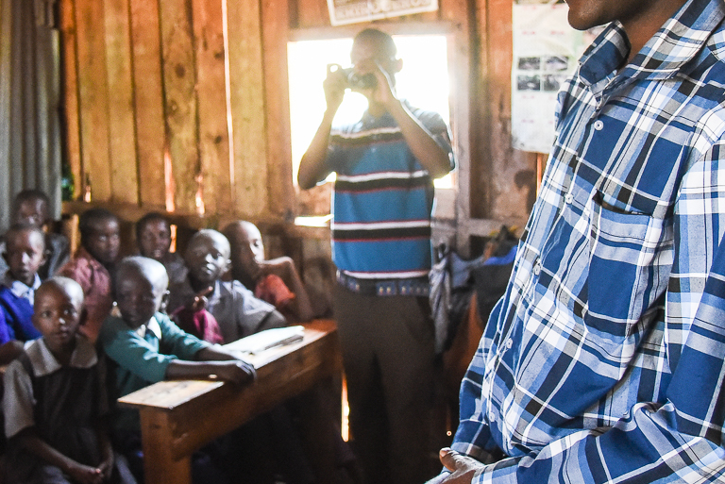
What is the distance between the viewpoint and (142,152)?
5933mm

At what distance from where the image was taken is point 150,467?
3.23 meters

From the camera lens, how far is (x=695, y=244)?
114 cm

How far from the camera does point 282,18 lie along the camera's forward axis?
17.2 feet

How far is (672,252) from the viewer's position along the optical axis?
1194 mm

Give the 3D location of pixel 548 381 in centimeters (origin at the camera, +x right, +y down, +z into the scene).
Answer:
(27, 20, 133)

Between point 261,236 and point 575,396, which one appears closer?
point 575,396

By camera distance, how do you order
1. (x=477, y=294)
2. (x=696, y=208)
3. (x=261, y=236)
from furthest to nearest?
1. (x=261, y=236)
2. (x=477, y=294)
3. (x=696, y=208)

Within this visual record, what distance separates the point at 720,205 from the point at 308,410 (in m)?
3.45

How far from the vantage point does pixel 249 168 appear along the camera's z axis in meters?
5.52

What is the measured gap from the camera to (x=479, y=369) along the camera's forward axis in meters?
1.65

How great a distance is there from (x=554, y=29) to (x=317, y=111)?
4.85ft

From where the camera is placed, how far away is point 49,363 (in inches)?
136

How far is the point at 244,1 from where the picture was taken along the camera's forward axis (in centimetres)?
534

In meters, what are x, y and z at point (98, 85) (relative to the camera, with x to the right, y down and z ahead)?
(-1.85, -1.10, 6.04)

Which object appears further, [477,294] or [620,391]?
[477,294]

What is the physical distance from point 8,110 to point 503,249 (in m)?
3.73

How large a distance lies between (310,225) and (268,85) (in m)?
0.91

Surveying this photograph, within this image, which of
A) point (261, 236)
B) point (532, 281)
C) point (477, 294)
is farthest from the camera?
point (261, 236)

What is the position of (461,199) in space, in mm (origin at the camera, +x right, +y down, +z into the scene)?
(518, -231, 4816)

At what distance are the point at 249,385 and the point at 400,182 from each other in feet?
3.37

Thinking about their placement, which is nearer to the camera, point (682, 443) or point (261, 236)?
point (682, 443)

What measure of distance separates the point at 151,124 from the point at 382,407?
9.59 ft
